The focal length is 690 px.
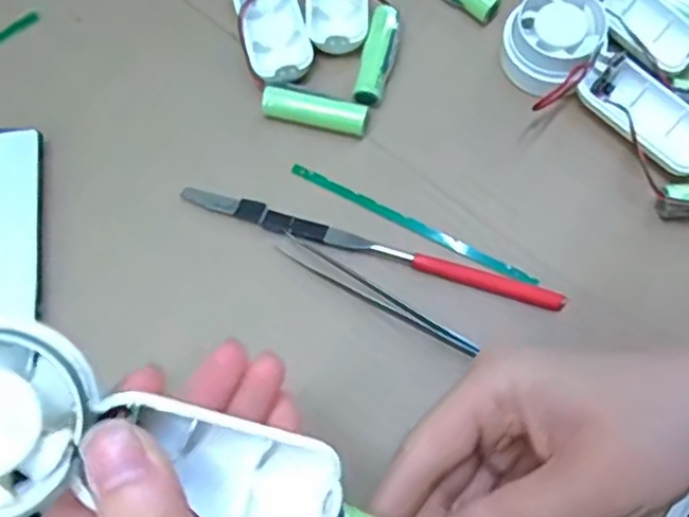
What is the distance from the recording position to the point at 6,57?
1.135ft

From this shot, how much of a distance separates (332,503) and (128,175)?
20.0cm

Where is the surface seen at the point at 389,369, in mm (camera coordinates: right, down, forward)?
(20, 48, 298)

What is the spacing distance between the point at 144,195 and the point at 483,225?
15.9 cm

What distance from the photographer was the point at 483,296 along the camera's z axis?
0.996ft

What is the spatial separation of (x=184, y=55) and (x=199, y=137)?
46mm

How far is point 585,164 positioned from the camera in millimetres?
330

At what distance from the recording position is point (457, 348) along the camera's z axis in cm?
29.3

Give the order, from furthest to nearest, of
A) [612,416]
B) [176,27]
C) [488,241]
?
1. [176,27]
2. [488,241]
3. [612,416]

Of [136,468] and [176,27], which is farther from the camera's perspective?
[176,27]

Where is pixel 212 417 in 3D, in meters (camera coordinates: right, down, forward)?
(-0.035, 0.042, 0.180)

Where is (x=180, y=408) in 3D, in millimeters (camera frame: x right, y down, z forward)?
(-42, 39, 177)

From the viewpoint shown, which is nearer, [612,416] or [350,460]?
[612,416]

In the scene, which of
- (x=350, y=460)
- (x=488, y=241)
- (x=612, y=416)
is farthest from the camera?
(x=488, y=241)

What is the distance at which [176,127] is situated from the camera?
1.087 ft

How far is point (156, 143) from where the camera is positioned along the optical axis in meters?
0.329

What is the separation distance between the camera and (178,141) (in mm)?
330

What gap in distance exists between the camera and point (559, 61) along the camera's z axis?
315 millimetres

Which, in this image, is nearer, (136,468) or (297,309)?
(136,468)

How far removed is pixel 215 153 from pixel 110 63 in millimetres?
73

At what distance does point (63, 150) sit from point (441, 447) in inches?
8.91

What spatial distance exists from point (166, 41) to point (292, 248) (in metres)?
0.128

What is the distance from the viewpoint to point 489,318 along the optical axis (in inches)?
11.77
